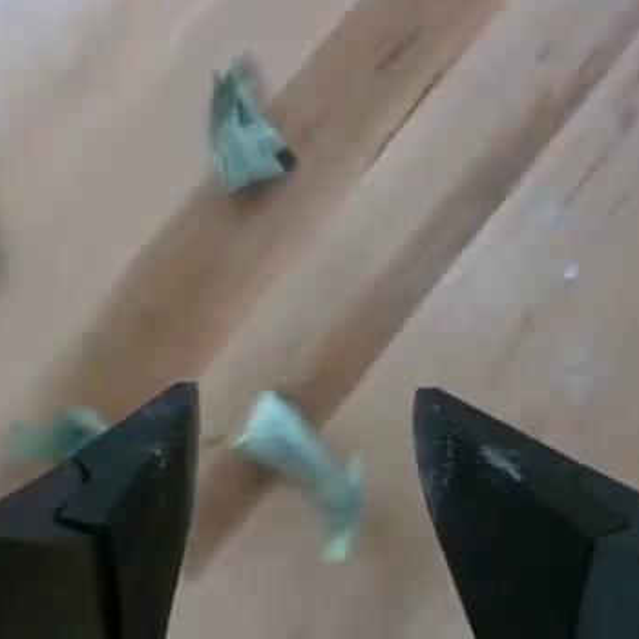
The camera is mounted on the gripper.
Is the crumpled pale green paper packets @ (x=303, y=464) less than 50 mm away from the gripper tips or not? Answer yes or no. no
